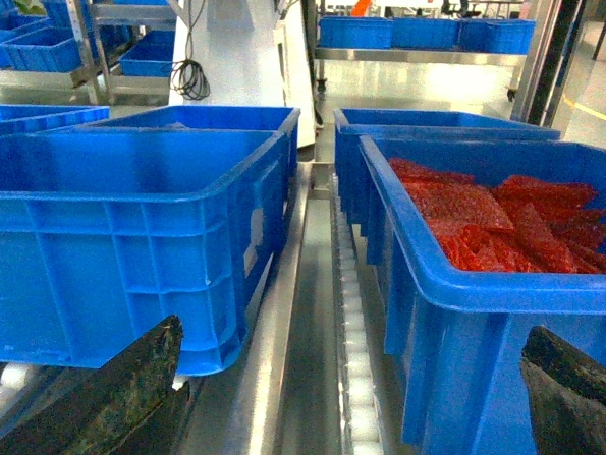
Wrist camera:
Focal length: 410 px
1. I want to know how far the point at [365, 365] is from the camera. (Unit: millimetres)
404
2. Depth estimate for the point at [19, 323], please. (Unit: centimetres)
36.0
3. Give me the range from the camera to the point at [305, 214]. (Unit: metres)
0.739
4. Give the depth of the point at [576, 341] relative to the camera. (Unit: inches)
8.8
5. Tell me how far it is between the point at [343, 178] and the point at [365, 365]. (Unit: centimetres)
40.3
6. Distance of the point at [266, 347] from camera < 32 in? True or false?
true
